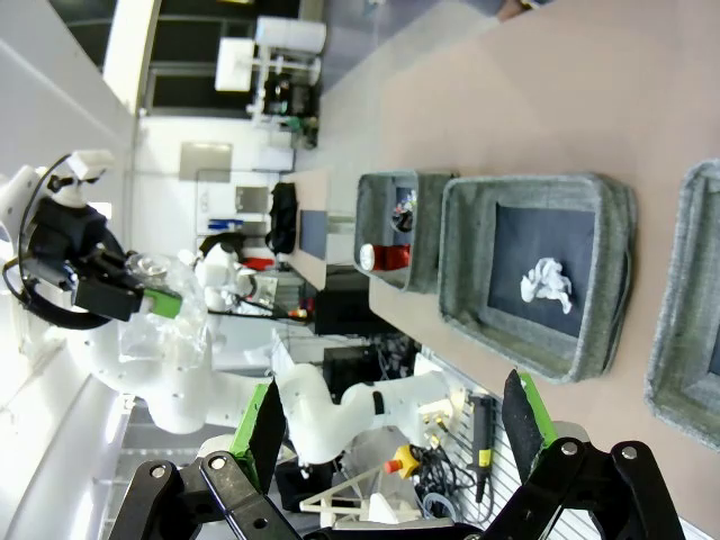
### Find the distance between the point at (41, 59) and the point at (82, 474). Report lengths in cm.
333

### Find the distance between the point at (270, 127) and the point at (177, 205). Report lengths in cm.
178

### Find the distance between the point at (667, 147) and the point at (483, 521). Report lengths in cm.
86

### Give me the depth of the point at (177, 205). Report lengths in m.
5.60

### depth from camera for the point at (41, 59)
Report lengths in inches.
76

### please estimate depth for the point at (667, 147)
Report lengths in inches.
13

